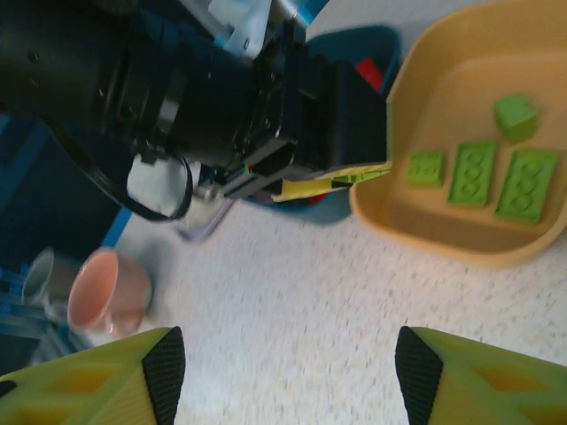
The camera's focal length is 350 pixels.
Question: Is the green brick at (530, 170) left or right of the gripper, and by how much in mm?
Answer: right 205 mm

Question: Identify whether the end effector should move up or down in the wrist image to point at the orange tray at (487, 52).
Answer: up

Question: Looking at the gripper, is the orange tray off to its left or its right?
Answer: right

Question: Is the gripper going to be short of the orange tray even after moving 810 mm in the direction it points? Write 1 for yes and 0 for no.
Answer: 0

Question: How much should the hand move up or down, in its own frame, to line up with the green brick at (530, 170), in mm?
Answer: down 22 mm

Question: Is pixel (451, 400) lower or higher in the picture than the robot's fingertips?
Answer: lower

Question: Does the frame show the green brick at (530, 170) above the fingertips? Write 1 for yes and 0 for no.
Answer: 1

